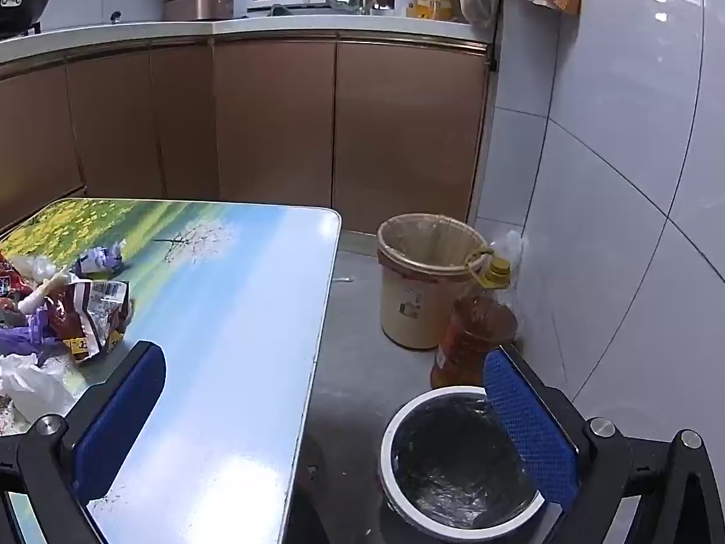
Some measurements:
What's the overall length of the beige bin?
Around 351 mm
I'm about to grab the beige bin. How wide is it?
Around 197 mm
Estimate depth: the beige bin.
Around 1002 mm
